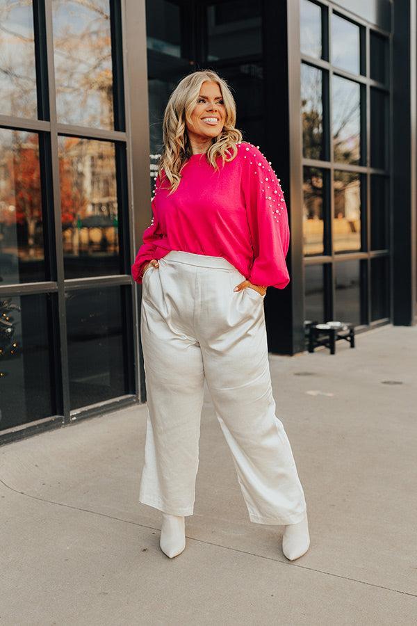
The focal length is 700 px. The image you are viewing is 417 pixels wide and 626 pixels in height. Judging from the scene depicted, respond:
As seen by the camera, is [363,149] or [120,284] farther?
[363,149]

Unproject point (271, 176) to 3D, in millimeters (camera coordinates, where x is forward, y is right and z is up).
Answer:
(2816, 253, 550)

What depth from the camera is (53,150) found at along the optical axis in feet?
15.6

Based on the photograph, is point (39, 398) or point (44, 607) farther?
point (39, 398)

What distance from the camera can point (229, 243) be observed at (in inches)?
111

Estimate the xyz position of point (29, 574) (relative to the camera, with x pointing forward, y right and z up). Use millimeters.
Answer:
(2855, -731, -1068)

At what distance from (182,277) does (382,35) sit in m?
8.12

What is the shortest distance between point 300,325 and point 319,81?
9.63 ft

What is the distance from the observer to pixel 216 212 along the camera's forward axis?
2764 mm

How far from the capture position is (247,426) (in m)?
2.86

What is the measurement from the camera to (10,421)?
4629 mm

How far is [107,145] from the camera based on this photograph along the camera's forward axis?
5.34 m

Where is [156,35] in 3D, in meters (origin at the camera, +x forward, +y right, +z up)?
(7.74, -0.58, 3.06)

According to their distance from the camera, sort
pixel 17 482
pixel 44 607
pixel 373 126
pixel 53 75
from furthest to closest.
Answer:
1. pixel 373 126
2. pixel 53 75
3. pixel 17 482
4. pixel 44 607

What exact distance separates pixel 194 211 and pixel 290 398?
3284 mm

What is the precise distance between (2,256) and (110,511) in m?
2.06

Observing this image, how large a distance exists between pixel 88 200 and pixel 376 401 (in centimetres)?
277

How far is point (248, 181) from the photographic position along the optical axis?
2.80 metres

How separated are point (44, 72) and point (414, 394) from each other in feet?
12.6

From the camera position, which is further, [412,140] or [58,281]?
[412,140]

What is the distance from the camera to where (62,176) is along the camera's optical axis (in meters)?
5.07

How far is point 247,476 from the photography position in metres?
2.90

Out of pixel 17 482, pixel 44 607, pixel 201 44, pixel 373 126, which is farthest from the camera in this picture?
pixel 373 126
